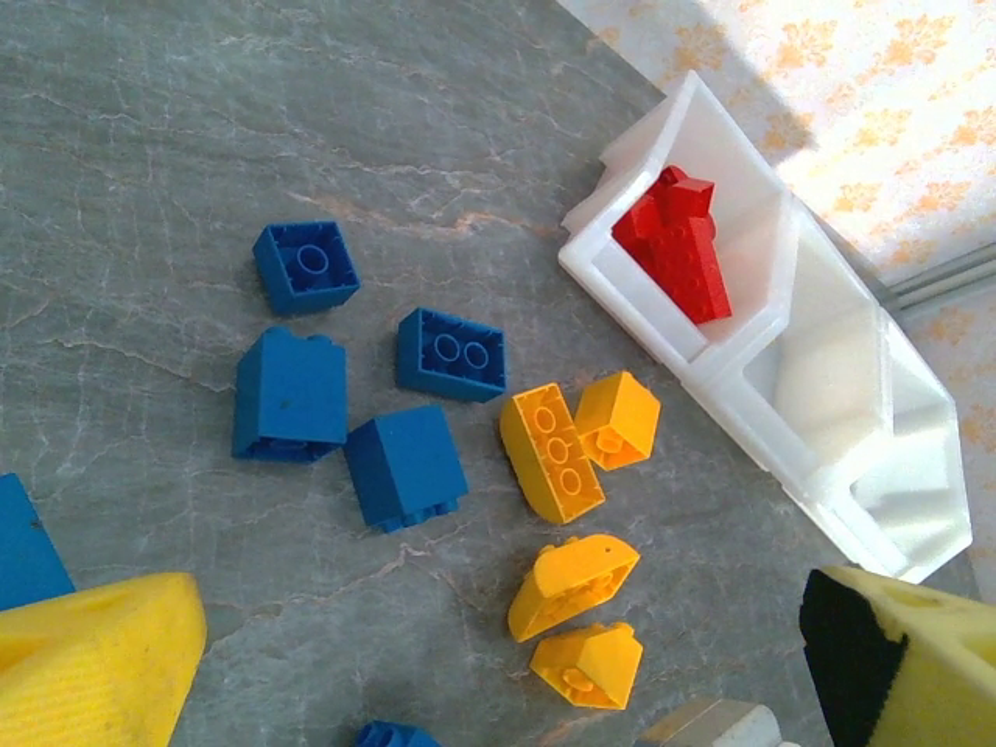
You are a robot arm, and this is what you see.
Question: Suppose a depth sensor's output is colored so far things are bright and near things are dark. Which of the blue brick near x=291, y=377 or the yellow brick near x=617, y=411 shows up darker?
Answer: The blue brick

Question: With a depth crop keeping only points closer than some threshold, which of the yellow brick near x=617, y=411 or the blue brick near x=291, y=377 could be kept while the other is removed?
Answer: The blue brick

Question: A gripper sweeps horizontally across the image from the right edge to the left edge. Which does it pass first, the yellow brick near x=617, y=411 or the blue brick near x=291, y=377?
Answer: The yellow brick

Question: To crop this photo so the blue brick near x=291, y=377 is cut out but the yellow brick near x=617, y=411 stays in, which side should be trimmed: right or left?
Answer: Left

